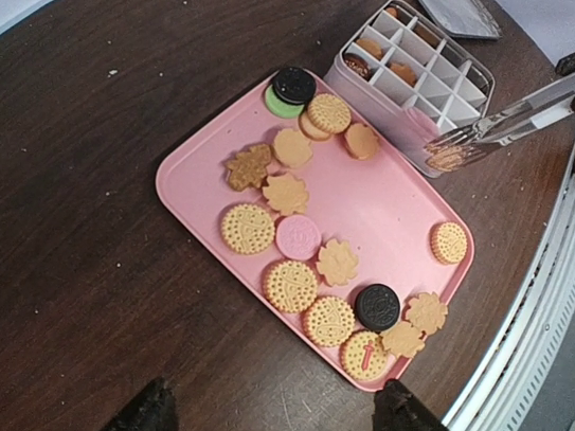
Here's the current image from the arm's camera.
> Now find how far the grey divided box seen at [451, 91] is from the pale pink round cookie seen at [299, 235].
Around 25.6 cm
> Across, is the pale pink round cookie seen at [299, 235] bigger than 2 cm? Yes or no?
Yes
